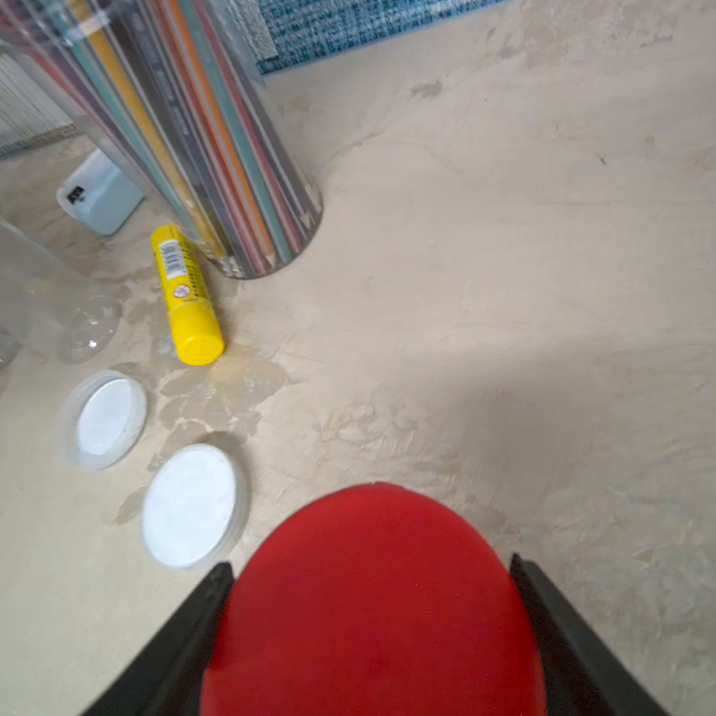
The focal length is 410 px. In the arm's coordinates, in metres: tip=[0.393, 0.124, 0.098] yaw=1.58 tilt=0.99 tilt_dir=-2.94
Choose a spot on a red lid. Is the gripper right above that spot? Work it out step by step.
Red lid: pixel (372, 617)
Going straight down, the gripper lands at: (376, 593)
Gap right in the image: about 0.005 m
Gap up in the image: about -0.004 m
Image right, in the arm's axes = (cos(yaw), sin(yaw)) = (cos(1.58), sin(1.58)) = (-0.009, 1.000)
Image up, in the arm's axes = (-sin(yaw), cos(yaw)) = (-1.000, -0.009)
Move = gap right * image right + gap up * image up = 0.005 * (-0.009, 1.000) + (-0.004) * (-1.000, -0.009) = (0.004, 0.005) m
New position = tip + move = (0.393, 0.124) + (0.004, 0.005) = (0.397, 0.129) m
Distance to move = sqrt(0.004^2 + 0.005^2) = 0.006 m
Lined up (within 0.02 m)? 0.006 < 0.02, so yes
